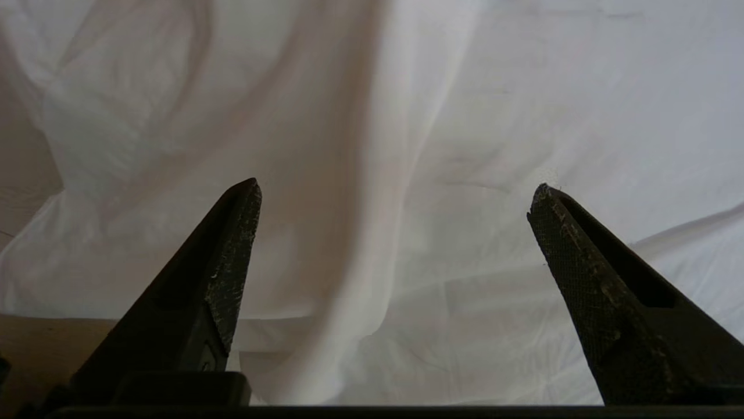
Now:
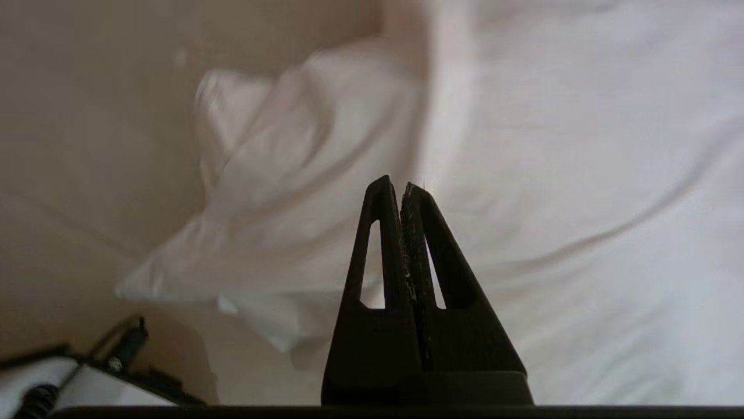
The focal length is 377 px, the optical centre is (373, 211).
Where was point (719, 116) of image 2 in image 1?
out of view
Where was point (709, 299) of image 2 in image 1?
out of view
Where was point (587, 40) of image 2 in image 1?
out of view
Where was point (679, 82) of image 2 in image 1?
out of view
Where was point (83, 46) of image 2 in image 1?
out of view
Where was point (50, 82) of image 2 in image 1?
out of view
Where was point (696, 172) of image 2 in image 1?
out of view
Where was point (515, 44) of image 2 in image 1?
out of view
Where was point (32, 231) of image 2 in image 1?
out of view
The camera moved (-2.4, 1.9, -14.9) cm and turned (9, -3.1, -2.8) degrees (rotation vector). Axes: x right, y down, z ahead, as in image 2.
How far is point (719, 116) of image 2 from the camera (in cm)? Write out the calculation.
In image 1: out of view, so can't triangulate
Depth: about 43.8 cm
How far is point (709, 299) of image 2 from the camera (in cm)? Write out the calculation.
In image 1: out of view, so can't triangulate
Depth: about 34.1 cm
